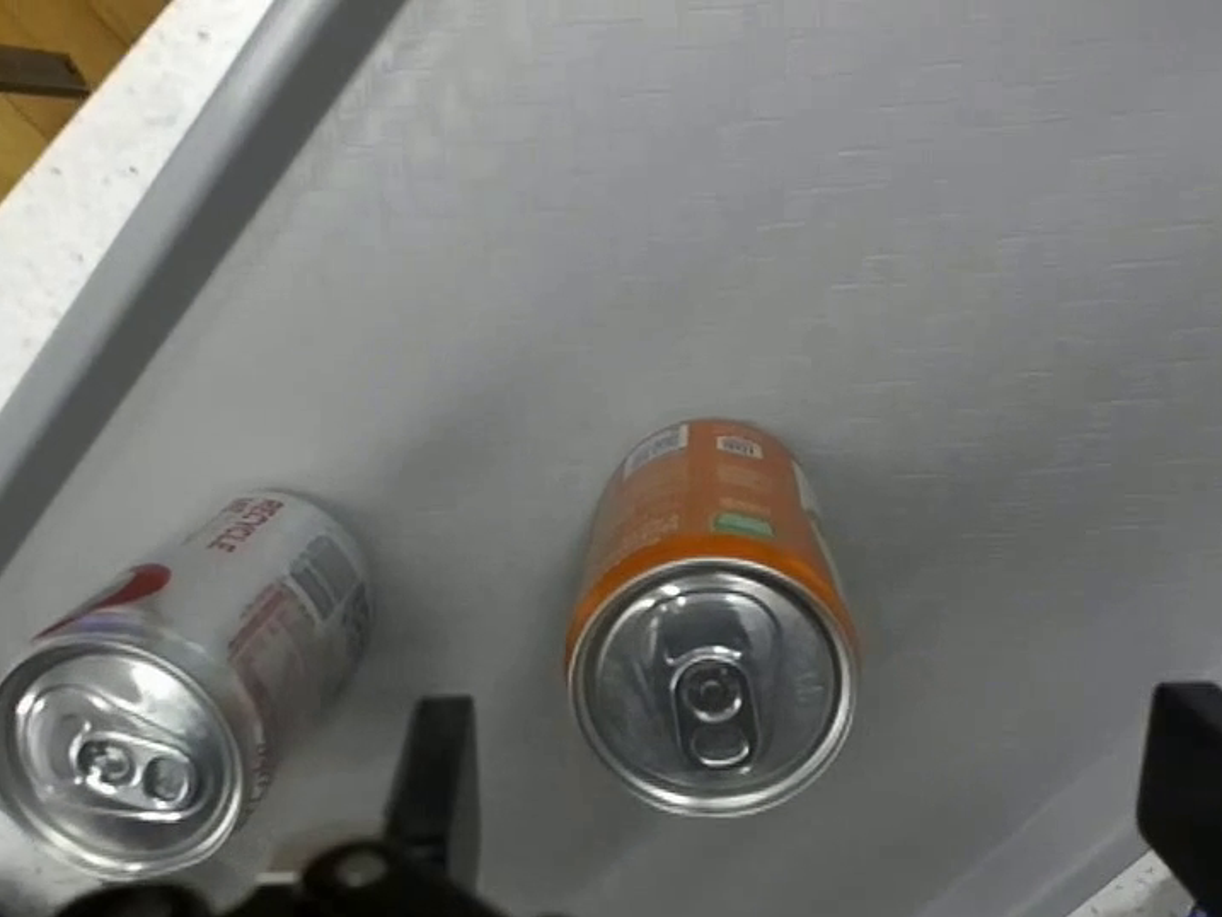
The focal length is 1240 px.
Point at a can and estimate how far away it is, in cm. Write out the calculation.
Position in the image: (713, 653)
Edges: (573, 617), (849, 617)
Apparent size = 849 - 573 = 276 px
Actual size ~ 5.1 cm
Depth = focal length * actual size / apparent size = 1240 * 5.1 / 276 = 22.9 cm
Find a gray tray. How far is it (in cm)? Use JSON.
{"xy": [1159, 275], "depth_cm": 29.7}
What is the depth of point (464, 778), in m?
0.140
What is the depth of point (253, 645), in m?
0.263
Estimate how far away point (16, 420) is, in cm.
32.0
